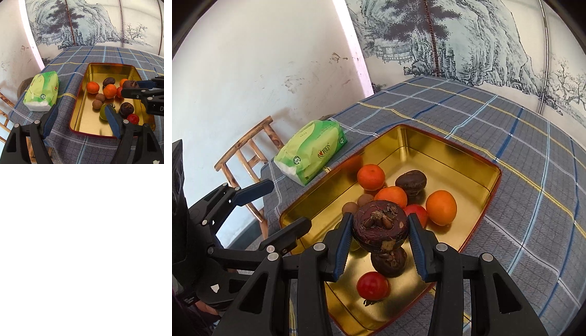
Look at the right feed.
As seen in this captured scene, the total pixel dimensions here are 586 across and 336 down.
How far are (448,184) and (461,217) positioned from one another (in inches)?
2.09

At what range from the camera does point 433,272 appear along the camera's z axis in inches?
2.45

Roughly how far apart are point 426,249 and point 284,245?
4.13 inches

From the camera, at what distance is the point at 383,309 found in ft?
0.41

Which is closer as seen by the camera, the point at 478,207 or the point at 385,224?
the point at 385,224

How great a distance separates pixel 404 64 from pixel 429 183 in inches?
29.72

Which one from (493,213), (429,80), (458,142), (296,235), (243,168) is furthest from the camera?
(243,168)

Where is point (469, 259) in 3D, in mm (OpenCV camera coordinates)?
(49, 46, 68)

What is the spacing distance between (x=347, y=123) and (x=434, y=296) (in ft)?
1.31

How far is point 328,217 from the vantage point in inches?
8.67

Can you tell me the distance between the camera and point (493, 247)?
13.9 cm

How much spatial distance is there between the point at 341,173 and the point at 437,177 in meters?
0.14

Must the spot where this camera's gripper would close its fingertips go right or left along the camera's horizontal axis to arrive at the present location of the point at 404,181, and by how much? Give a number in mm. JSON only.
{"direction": "right", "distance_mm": 29}

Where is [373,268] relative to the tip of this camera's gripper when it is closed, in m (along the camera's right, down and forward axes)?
(-0.008, 0.071, 0.032)

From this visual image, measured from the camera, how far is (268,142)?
0.77 meters

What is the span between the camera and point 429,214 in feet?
0.56

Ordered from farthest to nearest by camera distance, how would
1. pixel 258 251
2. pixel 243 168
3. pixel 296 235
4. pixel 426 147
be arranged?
pixel 243 168 > pixel 426 147 > pixel 296 235 > pixel 258 251

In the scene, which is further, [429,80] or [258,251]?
[429,80]

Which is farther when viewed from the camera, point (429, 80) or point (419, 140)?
point (429, 80)

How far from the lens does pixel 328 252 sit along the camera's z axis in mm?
75

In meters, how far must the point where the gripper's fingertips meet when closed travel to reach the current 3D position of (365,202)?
0.07

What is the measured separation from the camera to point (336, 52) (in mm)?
755

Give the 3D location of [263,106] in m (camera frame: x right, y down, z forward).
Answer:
(-0.651, -0.385, 0.658)

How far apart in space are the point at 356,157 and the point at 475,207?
178 mm

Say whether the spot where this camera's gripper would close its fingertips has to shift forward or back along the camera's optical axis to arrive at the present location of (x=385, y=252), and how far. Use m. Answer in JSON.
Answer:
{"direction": "back", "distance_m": 0.025}

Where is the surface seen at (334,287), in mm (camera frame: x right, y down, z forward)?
(-53, 135, 150)

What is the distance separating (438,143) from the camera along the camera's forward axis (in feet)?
0.70
